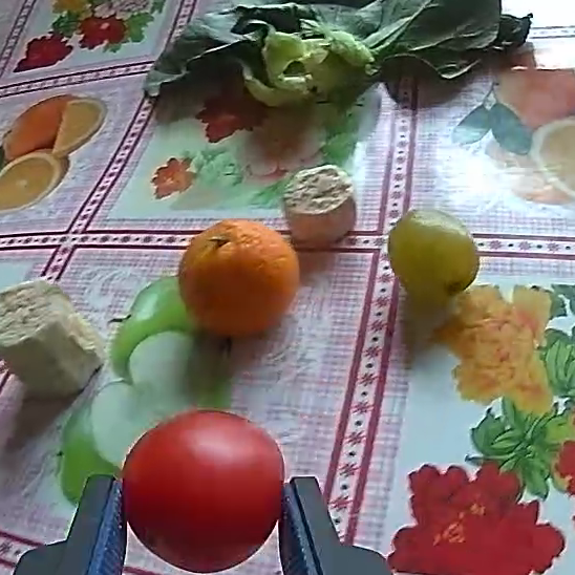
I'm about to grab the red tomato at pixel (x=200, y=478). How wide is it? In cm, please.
3.0 centimeters
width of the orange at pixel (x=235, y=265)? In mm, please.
36 millimeters
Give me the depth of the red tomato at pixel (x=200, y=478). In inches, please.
4.4 inches
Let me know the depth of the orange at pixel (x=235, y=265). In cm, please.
17.9 centimeters
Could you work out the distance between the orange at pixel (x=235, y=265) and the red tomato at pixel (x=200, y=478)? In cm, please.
8.1 centimeters
